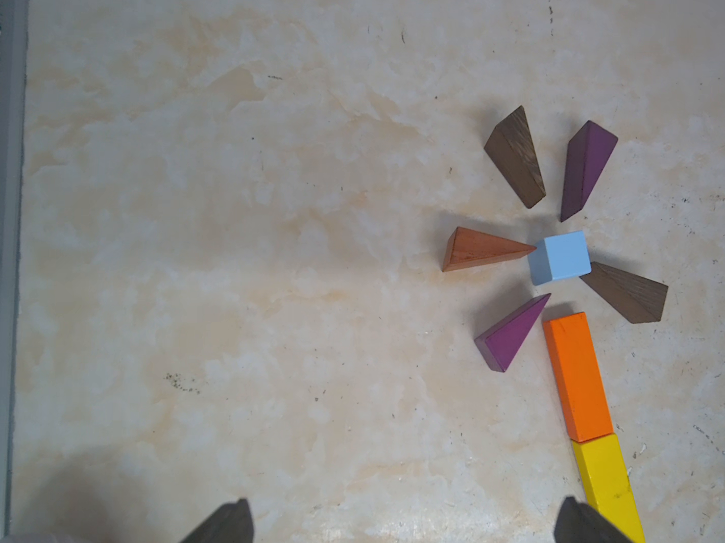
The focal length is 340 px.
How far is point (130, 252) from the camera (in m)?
0.251
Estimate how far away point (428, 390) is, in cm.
26.2
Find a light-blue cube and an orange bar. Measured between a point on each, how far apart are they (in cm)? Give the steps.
Light-blue cube: pixel (558, 260), depth: about 24.2 cm
Orange bar: pixel (568, 332), depth: about 25.7 cm
Difference in the image plane: about 5.0 cm
Depth difference = 25.7 - 24.2 = 1.5 cm
Total distance = sqrt(difference in the image plane^2 + depth difference^2) = sqrt(5.0^2 + 1.5^2) = 5.2 cm
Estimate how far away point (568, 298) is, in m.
0.271
